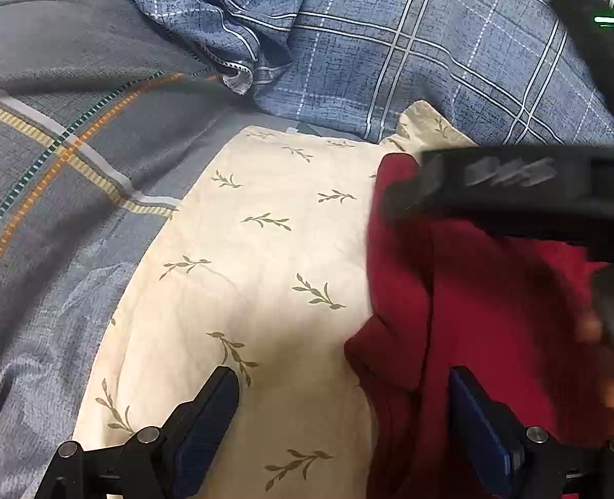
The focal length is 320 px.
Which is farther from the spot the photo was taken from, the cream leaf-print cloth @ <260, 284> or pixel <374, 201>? pixel <374, 201>
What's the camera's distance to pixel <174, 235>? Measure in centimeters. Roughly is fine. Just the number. 16
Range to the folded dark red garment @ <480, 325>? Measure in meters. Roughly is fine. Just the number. 0.12
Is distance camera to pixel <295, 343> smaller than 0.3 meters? yes
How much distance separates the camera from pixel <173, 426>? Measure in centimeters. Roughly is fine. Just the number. 7
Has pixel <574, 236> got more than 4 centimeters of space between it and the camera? yes
